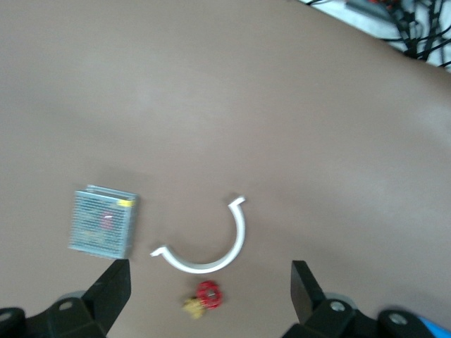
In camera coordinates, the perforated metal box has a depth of 49.0 cm.
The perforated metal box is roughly 10.8 cm across.
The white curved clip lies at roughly 50.4 cm from the camera.
